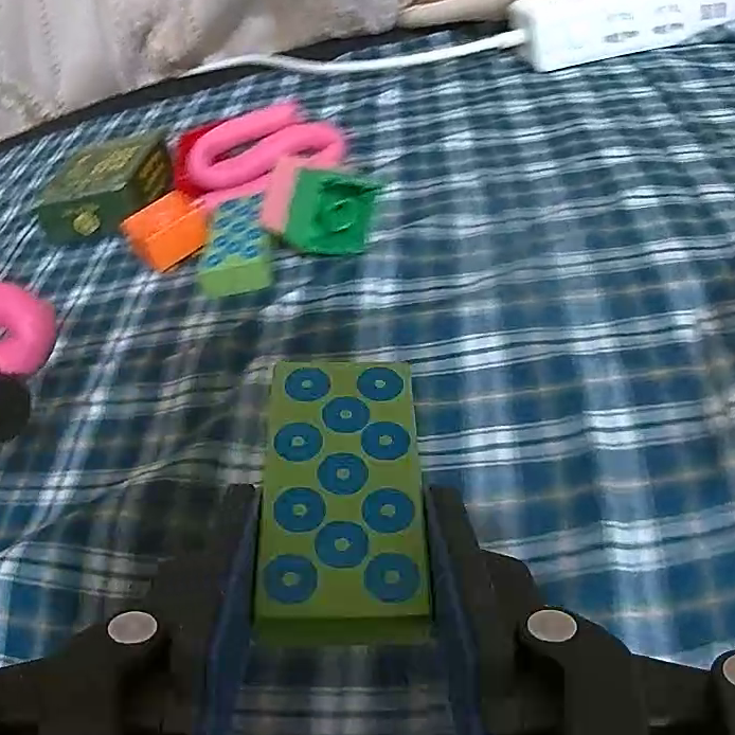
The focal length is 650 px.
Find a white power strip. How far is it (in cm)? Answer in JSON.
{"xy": [631, 23], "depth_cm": 37.1}
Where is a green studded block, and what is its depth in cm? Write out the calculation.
Pixel: (345, 500)
Opposite edges: (260, 498), (424, 501)
Apparent span = √((424 − 260)² + (501 − 498)²) = 164 px
Actual span ≈ 3.0 cm
Distance from the camera = focal length × actual span ÷ apparent span = 650 × 3.0 ÷ 164 = 11.9 cm
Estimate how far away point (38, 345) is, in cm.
17.3
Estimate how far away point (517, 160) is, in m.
0.31
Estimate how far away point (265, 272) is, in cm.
27.0
